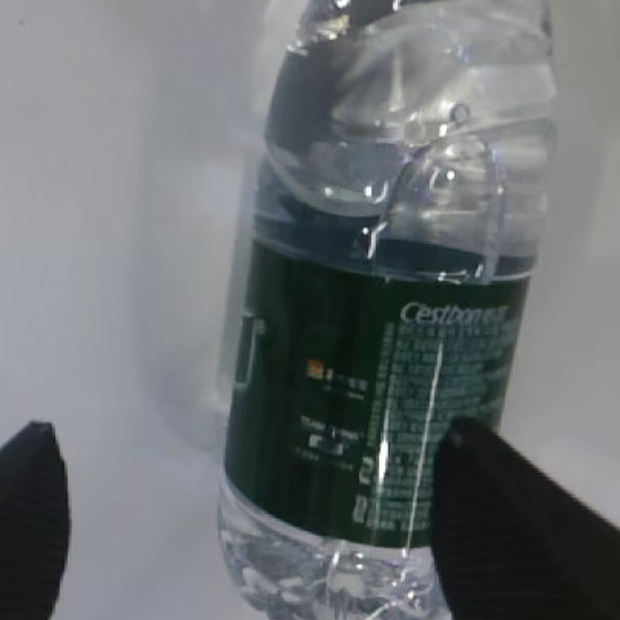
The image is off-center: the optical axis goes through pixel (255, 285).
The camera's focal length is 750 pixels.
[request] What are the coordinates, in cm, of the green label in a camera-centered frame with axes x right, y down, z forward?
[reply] (1.9, 1.5, 13.7)
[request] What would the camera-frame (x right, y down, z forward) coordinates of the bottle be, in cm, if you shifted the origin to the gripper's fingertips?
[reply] (2.7, -4.7, 1.4)
